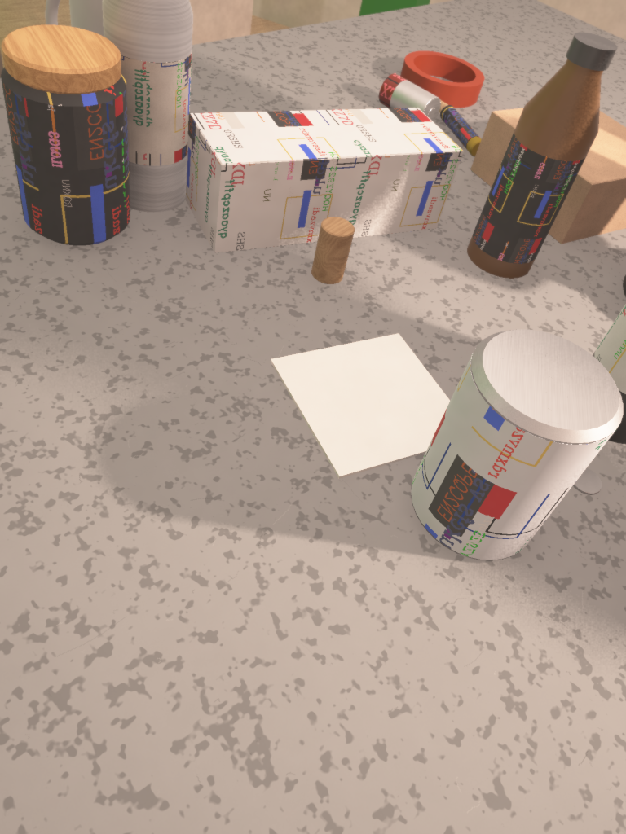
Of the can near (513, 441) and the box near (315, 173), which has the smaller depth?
The can is in front.

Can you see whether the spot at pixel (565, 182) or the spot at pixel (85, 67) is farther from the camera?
The farther one is the spot at pixel (565, 182).

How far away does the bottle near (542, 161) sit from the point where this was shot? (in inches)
Maybe 19.4 in.

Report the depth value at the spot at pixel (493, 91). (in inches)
It's 33.1 in away.

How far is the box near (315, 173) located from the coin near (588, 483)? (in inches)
approx 11.5 in

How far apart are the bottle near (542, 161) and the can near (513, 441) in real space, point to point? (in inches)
Just about 11.2 in.

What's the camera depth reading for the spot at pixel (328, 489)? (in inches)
Looks like 15.3 in.

